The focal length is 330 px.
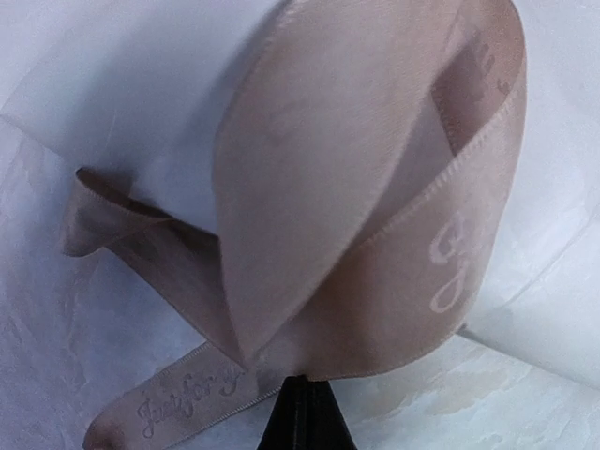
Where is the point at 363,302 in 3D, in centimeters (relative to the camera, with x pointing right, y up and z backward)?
(1.5, -1.8, -7.7)

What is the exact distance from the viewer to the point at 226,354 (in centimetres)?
9.1

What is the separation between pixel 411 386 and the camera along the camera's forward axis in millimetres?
92

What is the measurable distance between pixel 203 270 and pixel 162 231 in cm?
1.6

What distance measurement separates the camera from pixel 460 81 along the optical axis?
6.1 centimetres

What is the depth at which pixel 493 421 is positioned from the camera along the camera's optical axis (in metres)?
0.09

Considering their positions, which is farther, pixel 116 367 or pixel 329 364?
pixel 116 367

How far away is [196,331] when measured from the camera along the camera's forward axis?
0.319ft

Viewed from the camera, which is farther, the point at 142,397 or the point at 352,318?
the point at 142,397

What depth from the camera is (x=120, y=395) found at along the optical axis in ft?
0.34

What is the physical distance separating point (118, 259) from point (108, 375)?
0.159 feet

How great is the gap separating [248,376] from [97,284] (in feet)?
0.21

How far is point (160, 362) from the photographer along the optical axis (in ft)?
0.33

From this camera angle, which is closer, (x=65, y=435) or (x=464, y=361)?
(x=464, y=361)

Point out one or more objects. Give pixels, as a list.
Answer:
- ribbon [375,235]

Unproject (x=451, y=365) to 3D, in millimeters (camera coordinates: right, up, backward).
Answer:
(47, -44, -91)

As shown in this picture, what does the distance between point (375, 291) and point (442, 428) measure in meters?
0.07

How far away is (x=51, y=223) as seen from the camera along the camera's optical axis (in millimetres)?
103
